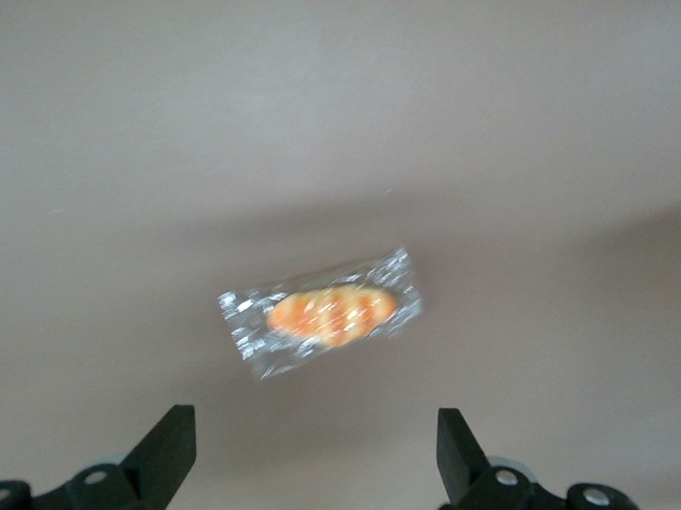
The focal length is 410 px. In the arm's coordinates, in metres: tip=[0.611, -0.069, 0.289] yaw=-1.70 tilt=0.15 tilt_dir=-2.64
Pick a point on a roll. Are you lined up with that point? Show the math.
Roll: pixel (325, 313)
Spot straight below the gripper: (305, 231)
Error right in the image ≈ 0.018 m
Error up in the image ≈ -0.086 m
Image right, in the arm's axes = (cos(yaw), sin(yaw)) = (cos(-1.70), sin(-1.70)) = (-0.129, -0.992)
Image up, in the arm's axes = (-sin(yaw), cos(yaw)) = (0.992, -0.129)
Move = error right × image right + error up × image up = 0.018 × (-0.129, -0.992) + (-0.086) × (0.992, -0.129) = (-0.088, -0.007) m
Goal = tip + move = (0.611, -0.069) + (-0.088, -0.007) = (0.523, -0.076) m
Length of the move = √((-0.088)² + (-0.007)²) = 0.088 m
Lined up (within 0.02 m)? 0.088 ≥ 0.02, so no
